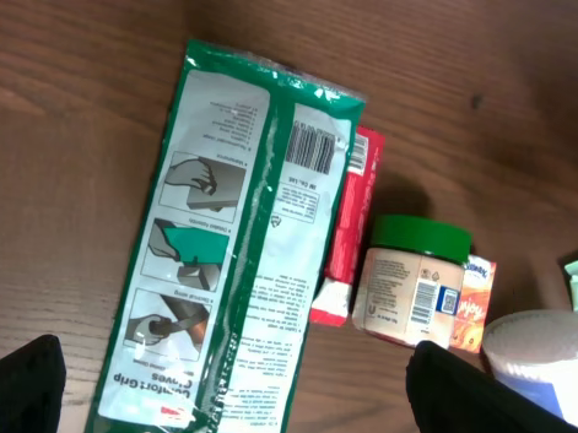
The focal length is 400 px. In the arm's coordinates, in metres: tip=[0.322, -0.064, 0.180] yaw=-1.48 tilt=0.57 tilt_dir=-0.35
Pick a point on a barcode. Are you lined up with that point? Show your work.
Barcode: at (309, 147)
Going straight down, the gripper lands at: (168, 286)
Gap right in the picture: about 0.098 m
Gap up in the picture: about 0.098 m
Picture right, in the arm's axes = (cos(yaw), sin(yaw)) = (cos(-1.48), sin(-1.48)) = (0.091, -0.996)
Picture up, in the arm's axes = (-sin(yaw), cos(yaw)) = (0.996, 0.091)
Move = gap right * picture right + gap up * picture up = 0.098 * (0.091, -0.996) + 0.098 * (0.996, 0.091) = (0.107, -0.089) m
Target = tip + move = (0.322, -0.064) + (0.107, -0.089) = (0.429, -0.153) m
Length of the move = sqrt(0.107^2 + (-0.089)^2) = 0.139 m
Lined up (within 0.02 m)? 0.139 >= 0.02, so no
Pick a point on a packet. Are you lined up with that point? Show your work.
Packet: at (195, 384)
Going straight down, the gripper lands at: (168, 286)
Gap right in the picture: about 0.019 m
Gap up in the picture: about -0.065 m
Picture right, in the arm's axes = (cos(yaw), sin(yaw)) = (cos(-1.48), sin(-1.48)) = (0.091, -0.996)
Picture up, in the arm's axes = (-sin(yaw), cos(yaw)) = (0.996, 0.091)
Move = gap right * picture right + gap up * picture up = 0.019 * (0.091, -0.996) + (-0.065) * (0.996, 0.091) = (-0.063, -0.025) m
Target = tip + move = (0.322, -0.064) + (-0.063, -0.025) = (0.259, -0.089) m
Length of the move = sqrt((-0.063)^2 + (-0.025)^2) = 0.068 m
Lined up (within 0.02 m)? 0.068 >= 0.02, so no
